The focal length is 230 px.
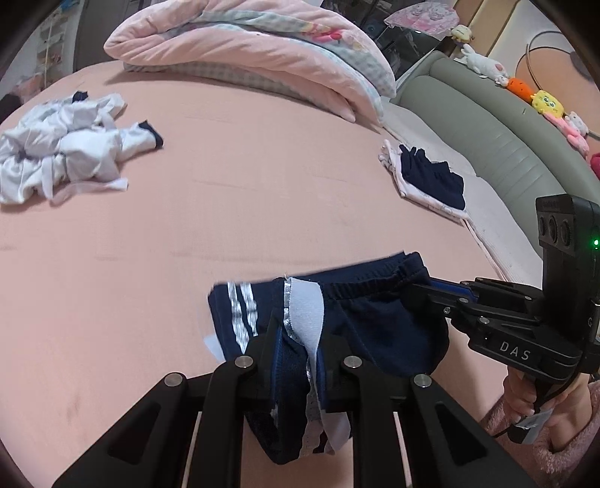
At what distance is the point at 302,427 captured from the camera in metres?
0.086

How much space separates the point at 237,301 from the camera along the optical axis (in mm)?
172

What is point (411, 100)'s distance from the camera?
104.0 centimetres

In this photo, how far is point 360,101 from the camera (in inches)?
22.18

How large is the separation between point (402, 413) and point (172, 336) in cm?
15.8

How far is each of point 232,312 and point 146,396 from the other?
11.4 cm

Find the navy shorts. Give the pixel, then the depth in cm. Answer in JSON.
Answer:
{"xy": [375, 323], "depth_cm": 13.9}

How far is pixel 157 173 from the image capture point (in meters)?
0.236

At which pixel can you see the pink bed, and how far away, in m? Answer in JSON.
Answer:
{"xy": [225, 211], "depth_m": 0.239}

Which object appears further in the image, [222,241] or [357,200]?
[357,200]

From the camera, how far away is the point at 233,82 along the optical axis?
53.4 cm

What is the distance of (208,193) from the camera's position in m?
0.246

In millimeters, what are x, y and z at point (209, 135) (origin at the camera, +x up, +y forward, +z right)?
(194, 319, -144)

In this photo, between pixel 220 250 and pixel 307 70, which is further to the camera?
pixel 307 70

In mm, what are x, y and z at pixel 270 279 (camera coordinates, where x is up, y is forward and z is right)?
(-22, 210, -25)

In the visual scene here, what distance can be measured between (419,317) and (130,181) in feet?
1.075

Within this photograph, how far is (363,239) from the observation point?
291 millimetres

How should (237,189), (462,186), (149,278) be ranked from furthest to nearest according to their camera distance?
(462,186)
(237,189)
(149,278)

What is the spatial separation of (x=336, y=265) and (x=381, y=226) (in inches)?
4.98
